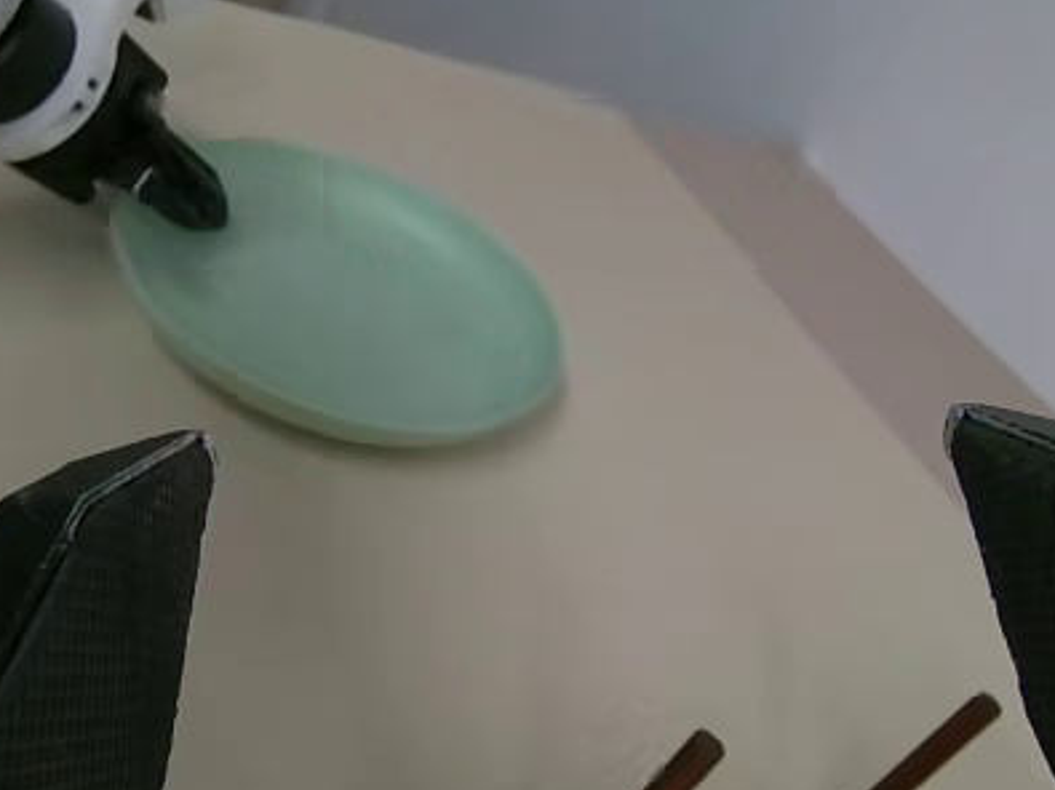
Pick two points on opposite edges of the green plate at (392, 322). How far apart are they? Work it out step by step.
Real size: about 19.7 cm
Edges: (116, 200), (553, 394)
Size in the image = sqrt((553 - 116)^2 + (394 - 200)^2) = 478 px
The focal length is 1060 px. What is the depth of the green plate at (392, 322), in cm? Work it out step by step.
Distance from the camera = focal length * real size / size in the image = 1060 * 19.7 / 478 = 43.7 cm
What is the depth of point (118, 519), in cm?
7.9
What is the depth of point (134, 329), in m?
0.391
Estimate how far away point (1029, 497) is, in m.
0.088
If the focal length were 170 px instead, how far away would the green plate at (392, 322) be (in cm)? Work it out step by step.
Distance from the camera = focal length * real size / size in the image = 170 * 19.7 / 478 = 7.0 cm
